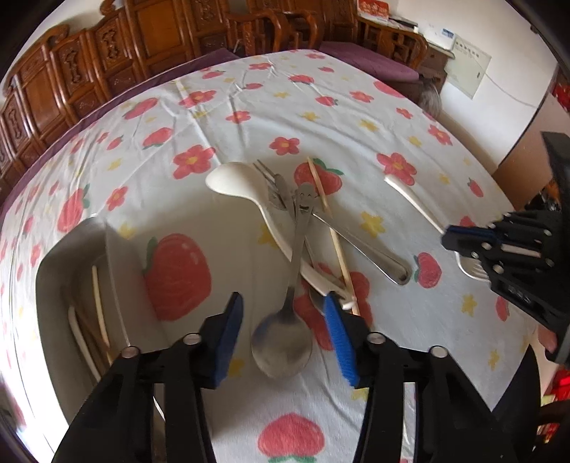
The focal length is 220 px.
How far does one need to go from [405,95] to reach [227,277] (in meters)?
1.178

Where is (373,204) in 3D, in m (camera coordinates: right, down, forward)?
(0.088, -0.038, 0.203)

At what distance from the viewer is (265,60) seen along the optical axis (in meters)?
0.391

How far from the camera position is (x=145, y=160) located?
233 millimetres

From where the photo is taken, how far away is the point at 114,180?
0.221 m

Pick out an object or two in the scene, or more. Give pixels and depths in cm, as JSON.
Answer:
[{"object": "chopstick", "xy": [331, 228], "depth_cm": 18.9}, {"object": "metal spoon", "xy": [283, 342], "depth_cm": 13.1}, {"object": "metal tray", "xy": [118, 270], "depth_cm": 12.3}, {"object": "white ladle", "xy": [242, 185], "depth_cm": 17.1}]

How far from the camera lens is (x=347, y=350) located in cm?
7.5

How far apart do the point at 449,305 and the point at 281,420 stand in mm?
177

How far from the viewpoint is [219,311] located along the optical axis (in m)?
0.158

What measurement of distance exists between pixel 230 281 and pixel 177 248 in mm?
60

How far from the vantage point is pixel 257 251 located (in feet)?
0.591

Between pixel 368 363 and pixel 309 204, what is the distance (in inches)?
6.05

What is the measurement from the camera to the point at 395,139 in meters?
0.254

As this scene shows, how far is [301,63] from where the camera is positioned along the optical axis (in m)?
0.379

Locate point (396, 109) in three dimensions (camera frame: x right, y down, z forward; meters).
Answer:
(0.198, -0.237, 0.299)

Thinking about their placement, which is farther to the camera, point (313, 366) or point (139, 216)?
point (139, 216)

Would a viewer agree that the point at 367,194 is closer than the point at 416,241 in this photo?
No
